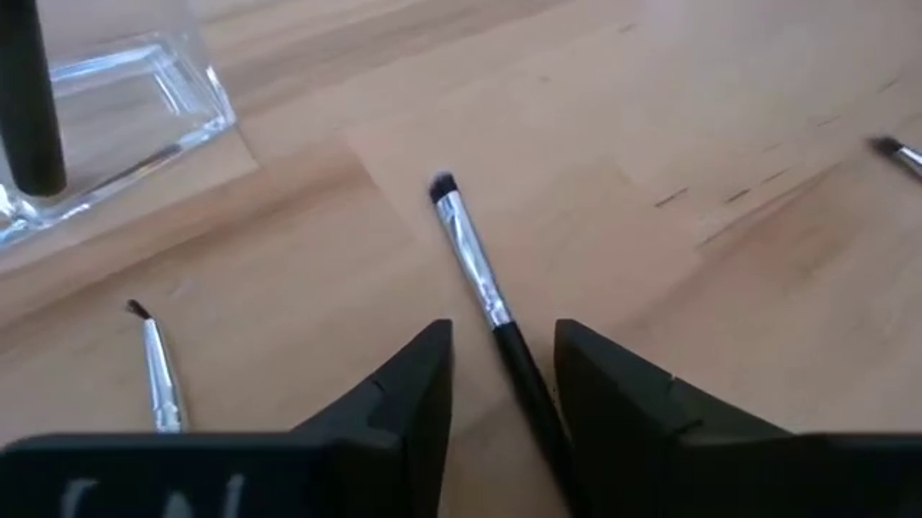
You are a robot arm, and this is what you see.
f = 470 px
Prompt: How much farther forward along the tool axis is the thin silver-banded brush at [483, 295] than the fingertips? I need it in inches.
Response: 0.4

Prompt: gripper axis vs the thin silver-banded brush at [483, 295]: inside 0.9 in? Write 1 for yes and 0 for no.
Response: 1

